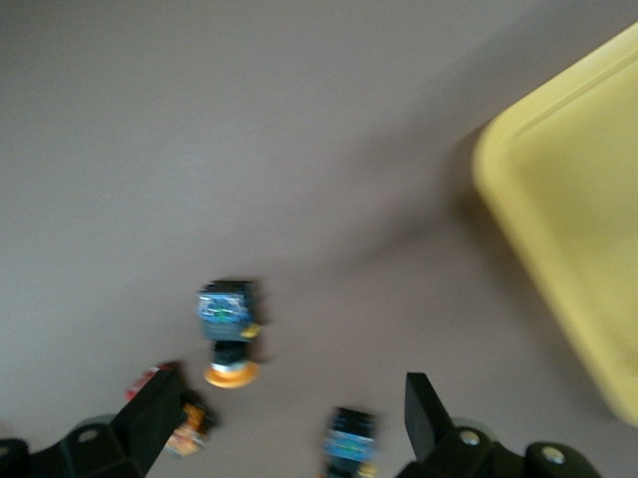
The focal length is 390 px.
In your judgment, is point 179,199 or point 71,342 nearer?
point 179,199

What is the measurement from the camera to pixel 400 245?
0.953 feet

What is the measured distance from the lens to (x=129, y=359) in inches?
13.49

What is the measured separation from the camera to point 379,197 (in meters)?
0.28

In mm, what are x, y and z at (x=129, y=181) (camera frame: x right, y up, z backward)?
(-150, 46, -299)

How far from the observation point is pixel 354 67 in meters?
0.26

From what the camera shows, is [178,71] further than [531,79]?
Yes

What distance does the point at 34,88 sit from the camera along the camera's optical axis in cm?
28.8

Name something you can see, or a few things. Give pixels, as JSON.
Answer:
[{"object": "red-capped orange-black button", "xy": [185, 423]}]

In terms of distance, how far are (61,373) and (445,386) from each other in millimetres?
345

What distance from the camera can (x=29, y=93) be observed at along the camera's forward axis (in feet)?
0.95

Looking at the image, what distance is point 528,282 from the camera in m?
0.29

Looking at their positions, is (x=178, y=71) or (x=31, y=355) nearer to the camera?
(x=178, y=71)

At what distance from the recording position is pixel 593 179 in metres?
0.26

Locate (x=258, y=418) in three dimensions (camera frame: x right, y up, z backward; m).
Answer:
(-0.056, -0.160, -0.345)

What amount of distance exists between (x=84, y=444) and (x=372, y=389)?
0.26 m

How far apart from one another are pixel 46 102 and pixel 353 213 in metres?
0.25

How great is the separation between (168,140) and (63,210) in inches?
4.36
